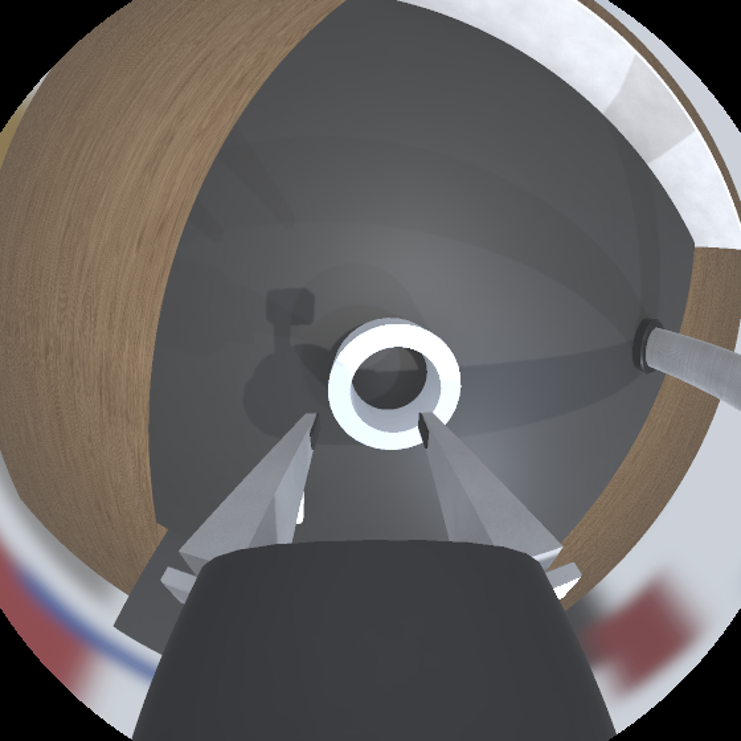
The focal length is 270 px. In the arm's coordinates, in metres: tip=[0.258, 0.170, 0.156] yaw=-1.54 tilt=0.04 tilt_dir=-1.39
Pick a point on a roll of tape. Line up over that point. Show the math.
Roll of tape: at (402, 418)
Spot straight below the gripper: (363, 364)
Offset right in the picture ≈ 0.036 m
Offset up in the picture ≈ -0.048 m
Picture right, in the arm's axes = (cos(yaw), sin(yaw)) = (cos(-1.54), sin(-1.54)) = (0.031, -1.000)
Picture up, in the arm's axes = (-sin(yaw), cos(yaw)) = (1.000, 0.031)
Move = offset right * picture right + offset up * picture up = 0.036 * (0.031, -1.000) + (-0.048) * (1.000, 0.031) = (-0.047, -0.037) m
Target = tip + move = (0.258, 0.170) + (-0.047, -0.037) = (0.211, 0.133) m
Length of the move = sqrt((-0.047)^2 + (-0.037)^2) = 0.060 m
Lined up before moving (within 0.02 m)? 0.060 >= 0.02, so no
